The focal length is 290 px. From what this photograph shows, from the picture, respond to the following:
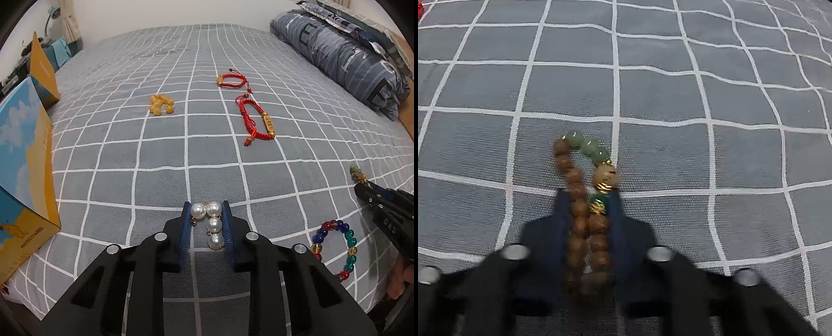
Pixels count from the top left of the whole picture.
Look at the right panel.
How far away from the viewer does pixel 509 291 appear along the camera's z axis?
6.3 centimetres

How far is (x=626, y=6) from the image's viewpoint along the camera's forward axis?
19.2cm

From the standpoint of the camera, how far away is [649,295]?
0.071 m

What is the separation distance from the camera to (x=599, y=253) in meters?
0.101

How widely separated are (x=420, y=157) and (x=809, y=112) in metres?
0.235

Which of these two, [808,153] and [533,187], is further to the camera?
[808,153]

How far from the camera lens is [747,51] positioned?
0.186 meters

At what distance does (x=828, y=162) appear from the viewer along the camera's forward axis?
150 millimetres

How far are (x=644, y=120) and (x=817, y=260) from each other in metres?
0.122

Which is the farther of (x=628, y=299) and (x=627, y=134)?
(x=627, y=134)

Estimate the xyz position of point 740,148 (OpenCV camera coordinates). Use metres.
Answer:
(0.062, -0.009, 0.145)

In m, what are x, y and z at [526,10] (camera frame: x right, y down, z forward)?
(-0.069, -0.111, 0.173)

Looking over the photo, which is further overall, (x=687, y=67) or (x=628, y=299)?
(x=687, y=67)

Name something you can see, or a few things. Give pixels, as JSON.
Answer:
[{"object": "brown wooden bead bracelet", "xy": [586, 193]}]

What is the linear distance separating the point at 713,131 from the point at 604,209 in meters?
0.074

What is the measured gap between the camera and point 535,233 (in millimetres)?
89

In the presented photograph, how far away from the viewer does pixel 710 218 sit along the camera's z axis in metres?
0.125

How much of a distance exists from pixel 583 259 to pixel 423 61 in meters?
0.152
